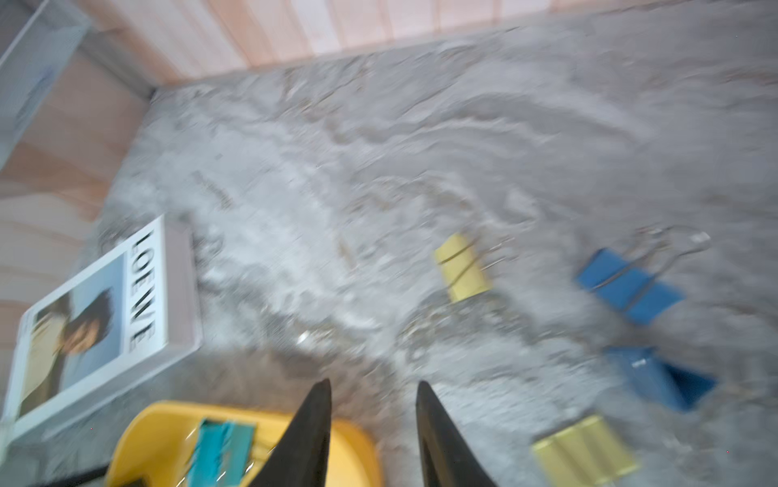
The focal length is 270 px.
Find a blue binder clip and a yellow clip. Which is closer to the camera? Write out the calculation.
Blue binder clip: at (620, 279), depth ~ 22.0 cm
Yellow clip: at (466, 279), depth ~ 25.8 cm
Compare the depths: 22.0 < 25.8
Answer: blue binder clip
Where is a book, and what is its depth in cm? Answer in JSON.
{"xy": [114, 327], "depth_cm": 33.3}
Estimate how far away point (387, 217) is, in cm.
30.6
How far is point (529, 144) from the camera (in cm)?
28.0
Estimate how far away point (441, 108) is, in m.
0.330
